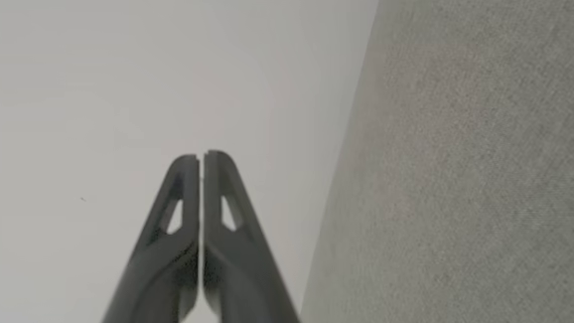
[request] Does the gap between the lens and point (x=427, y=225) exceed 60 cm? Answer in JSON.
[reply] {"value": false}
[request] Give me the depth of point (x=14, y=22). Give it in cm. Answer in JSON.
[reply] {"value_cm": 46.7}
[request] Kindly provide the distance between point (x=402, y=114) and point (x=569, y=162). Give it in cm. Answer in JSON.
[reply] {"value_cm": 15.0}
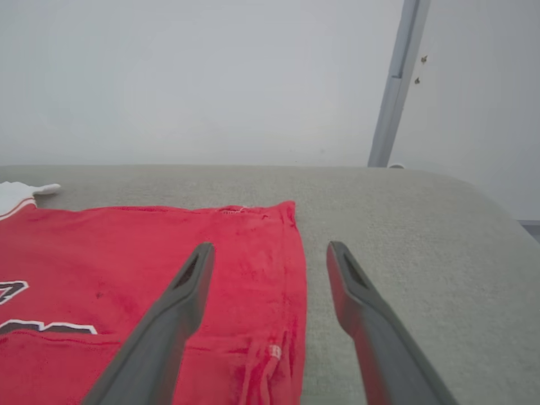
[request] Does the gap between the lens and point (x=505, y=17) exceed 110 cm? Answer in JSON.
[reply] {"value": false}
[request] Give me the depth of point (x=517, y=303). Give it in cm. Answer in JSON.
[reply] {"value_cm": 23.0}
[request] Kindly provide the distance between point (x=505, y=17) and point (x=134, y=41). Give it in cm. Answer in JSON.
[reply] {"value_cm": 65.7}
